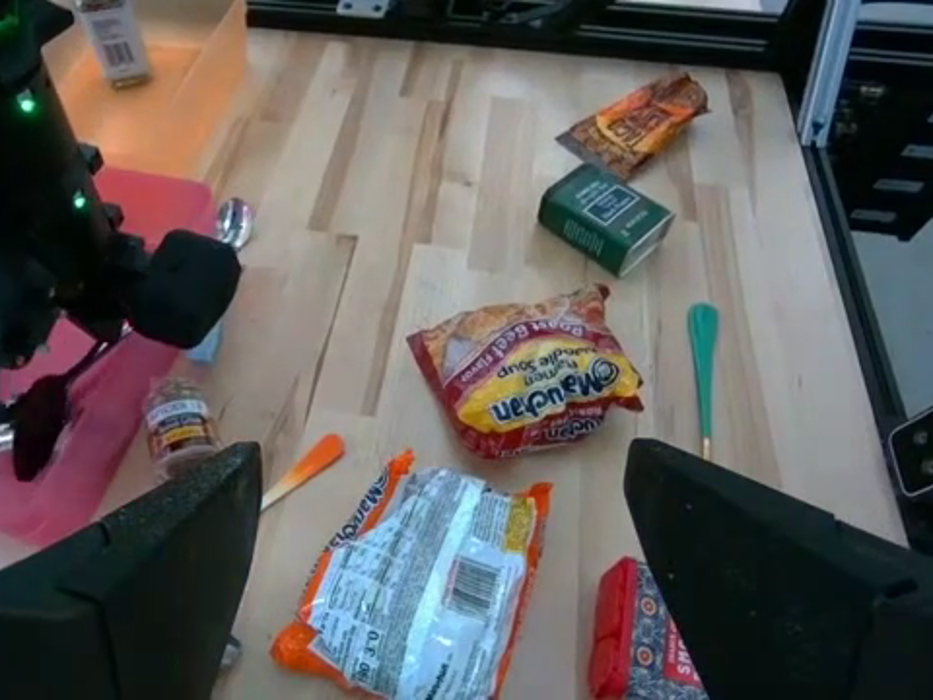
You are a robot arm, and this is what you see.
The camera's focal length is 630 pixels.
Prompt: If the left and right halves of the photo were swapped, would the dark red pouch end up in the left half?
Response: yes

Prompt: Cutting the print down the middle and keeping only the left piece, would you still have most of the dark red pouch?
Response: no

